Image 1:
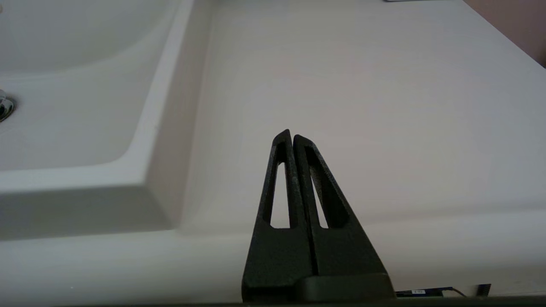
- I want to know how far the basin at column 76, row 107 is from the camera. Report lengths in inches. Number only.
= 13.3
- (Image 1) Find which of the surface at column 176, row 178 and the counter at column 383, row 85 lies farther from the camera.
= counter at column 383, row 85
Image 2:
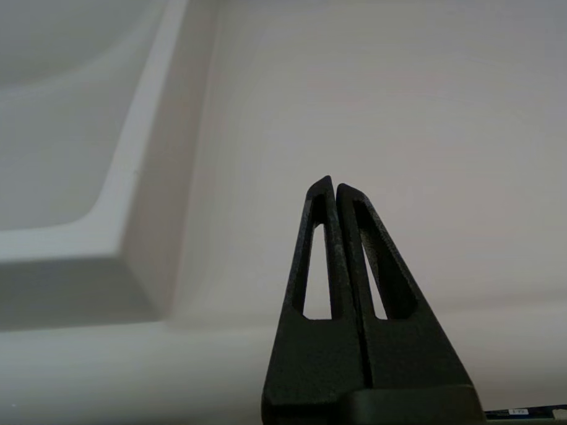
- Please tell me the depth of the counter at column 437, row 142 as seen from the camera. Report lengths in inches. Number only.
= 10.8
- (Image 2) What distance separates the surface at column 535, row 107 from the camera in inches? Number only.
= 11.4
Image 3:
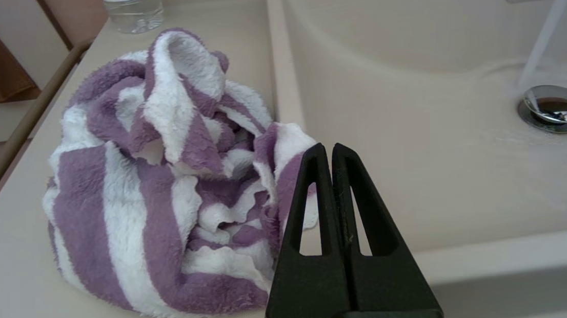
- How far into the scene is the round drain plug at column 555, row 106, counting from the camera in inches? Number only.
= 13.1
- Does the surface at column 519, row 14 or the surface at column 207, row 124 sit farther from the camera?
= surface at column 519, row 14
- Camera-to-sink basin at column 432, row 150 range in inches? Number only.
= 12.4
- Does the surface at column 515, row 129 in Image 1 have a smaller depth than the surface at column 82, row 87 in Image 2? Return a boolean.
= true
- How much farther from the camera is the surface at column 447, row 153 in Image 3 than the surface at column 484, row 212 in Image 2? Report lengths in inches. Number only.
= 3.1
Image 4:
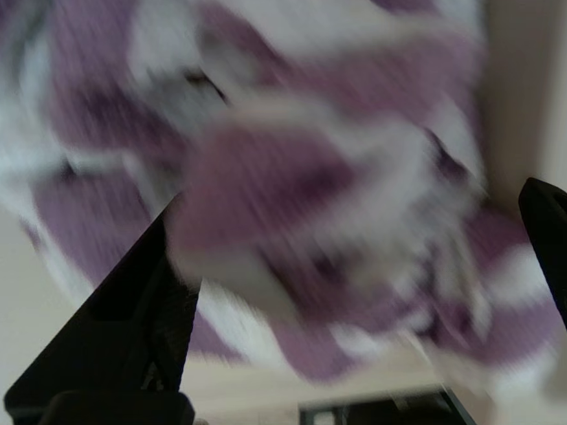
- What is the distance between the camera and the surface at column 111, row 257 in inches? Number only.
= 5.4
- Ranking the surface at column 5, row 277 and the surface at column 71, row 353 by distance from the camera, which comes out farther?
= surface at column 5, row 277
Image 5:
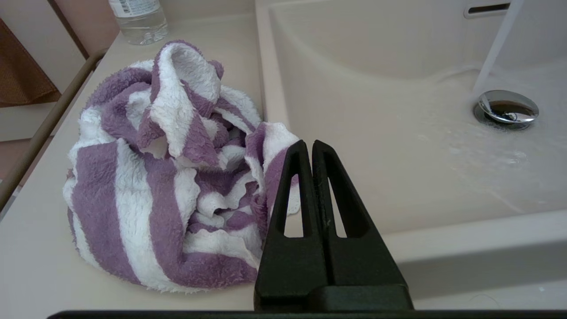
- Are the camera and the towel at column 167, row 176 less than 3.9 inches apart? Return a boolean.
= false
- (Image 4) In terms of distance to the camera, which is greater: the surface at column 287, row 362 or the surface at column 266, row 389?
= surface at column 266, row 389
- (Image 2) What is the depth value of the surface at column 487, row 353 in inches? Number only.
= 6.8
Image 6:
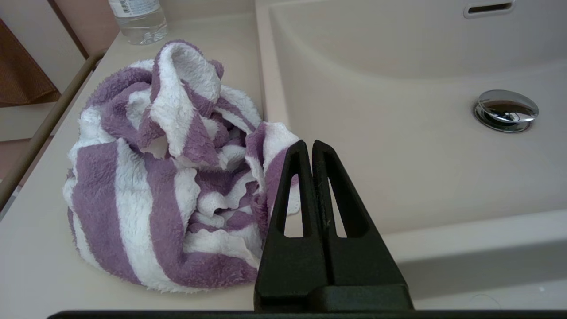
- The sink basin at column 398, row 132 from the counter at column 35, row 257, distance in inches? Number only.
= 13.9
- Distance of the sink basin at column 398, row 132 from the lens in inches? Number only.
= 13.3
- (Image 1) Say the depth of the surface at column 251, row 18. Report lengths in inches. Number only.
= 16.2
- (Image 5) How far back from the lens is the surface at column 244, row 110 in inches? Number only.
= 9.9
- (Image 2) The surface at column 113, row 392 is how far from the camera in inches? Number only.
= 7.0
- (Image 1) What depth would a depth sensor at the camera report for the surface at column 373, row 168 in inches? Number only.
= 9.2
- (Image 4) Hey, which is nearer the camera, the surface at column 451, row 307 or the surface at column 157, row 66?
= surface at column 157, row 66
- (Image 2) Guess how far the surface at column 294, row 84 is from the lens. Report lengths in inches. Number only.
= 13.1
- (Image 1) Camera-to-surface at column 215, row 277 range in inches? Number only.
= 6.9
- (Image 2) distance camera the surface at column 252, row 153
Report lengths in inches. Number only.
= 11.2
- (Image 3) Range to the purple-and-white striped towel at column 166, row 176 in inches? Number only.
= 8.1
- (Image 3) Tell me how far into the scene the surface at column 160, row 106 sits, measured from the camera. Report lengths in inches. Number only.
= 6.3
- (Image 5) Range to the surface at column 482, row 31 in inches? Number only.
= 14.8
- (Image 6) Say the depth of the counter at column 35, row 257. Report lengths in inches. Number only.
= 7.9
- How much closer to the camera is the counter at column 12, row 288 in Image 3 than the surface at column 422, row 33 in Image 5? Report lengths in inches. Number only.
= 6.9
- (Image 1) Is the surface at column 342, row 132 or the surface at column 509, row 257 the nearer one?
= surface at column 509, row 257
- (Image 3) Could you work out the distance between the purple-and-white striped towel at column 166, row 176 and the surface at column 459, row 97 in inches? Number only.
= 12.8
